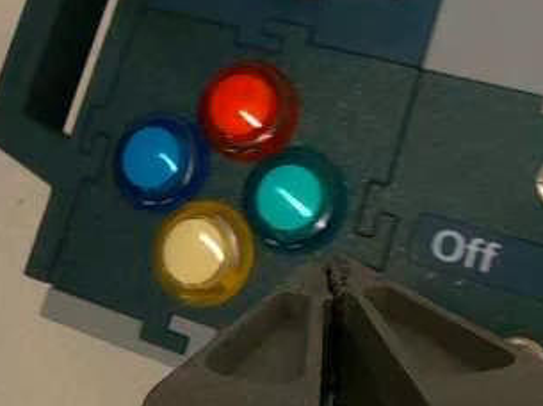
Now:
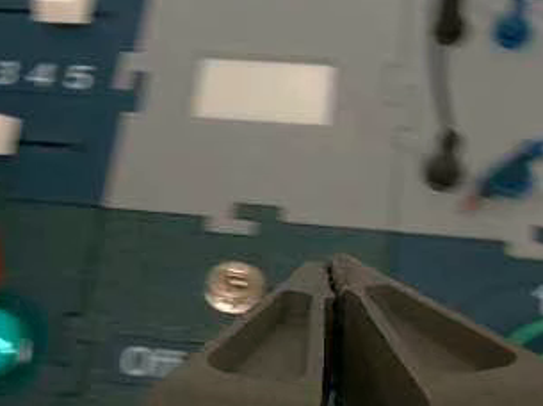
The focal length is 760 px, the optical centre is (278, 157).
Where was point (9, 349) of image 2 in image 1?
[308, 210]
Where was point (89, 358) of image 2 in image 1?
[396, 234]
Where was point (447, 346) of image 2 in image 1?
on the gripper
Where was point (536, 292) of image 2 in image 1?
out of view
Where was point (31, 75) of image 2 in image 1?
out of view
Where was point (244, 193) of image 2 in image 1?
out of view
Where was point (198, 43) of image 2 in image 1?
out of view
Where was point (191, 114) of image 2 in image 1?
out of view
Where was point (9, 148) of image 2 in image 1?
out of view
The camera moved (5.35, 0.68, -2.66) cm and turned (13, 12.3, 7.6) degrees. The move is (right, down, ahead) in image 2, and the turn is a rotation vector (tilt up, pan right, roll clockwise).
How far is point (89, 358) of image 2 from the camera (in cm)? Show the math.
Same point in image 1: (396, 234)
Lens distortion: small
Without the rotation = (396, 234) rotated by (-13, -12.3, -7.6) degrees = (255, 407)
Disparity in x = 255 - 89 = 166 px
Pixels from centre = 255 - 278 = -23 px
Depth = (focal length · move right - pixels from centre · move ahead) / disparity = (760 · 5.35 - (-23) · (-2.66)) / 166 = (4066 - 61.18) / 166 = 4004.82 / 166 = 24.1 cm
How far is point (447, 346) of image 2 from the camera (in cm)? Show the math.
Same point in image 1: it moves with the camera, so can't triangulate
Depth by eye ≈ 9.7 cm
